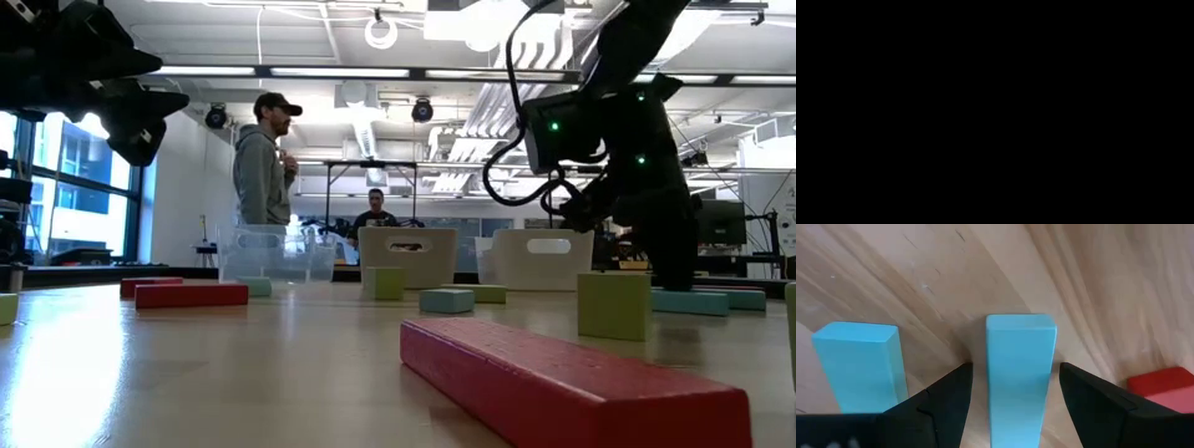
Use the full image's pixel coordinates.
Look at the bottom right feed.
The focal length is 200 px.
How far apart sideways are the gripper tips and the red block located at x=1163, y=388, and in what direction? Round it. right: 8 cm
